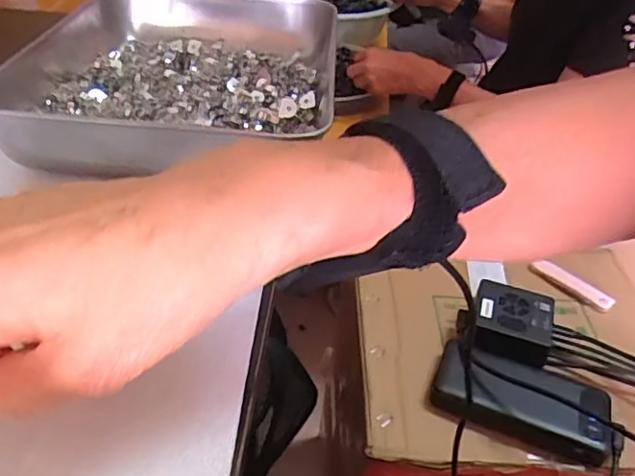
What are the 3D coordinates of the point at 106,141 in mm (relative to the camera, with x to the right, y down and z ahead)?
(-111, -51, 295)

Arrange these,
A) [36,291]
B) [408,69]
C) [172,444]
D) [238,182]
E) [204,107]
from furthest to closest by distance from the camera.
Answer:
[408,69] > [204,107] > [172,444] > [238,182] > [36,291]

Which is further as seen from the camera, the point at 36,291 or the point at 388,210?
the point at 388,210

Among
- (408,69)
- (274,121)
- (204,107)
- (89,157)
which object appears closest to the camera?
(89,157)

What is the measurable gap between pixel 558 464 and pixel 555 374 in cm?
8.9

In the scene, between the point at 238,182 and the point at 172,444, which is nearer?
the point at 238,182

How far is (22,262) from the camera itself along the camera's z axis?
6.18 inches

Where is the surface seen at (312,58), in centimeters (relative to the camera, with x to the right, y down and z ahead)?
(-0.4, -15.2, 47.6)

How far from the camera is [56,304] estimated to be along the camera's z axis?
0.526 feet

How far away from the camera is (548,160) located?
0.735 ft

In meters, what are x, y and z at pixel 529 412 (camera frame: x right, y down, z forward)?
(0.195, 0.161, 0.537)

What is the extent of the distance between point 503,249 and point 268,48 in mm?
329

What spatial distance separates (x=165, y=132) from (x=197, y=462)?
0.160m

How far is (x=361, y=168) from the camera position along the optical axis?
0.635 feet

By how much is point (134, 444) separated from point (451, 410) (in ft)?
1.311

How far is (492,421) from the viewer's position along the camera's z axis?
541 millimetres

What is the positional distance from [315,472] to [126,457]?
3.512 ft

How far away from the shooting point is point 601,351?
595mm

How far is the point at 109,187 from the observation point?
182 millimetres

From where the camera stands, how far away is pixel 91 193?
18.1 centimetres

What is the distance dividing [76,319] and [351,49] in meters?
1.013

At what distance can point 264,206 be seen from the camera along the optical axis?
0.592 ft

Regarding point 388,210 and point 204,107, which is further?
point 204,107
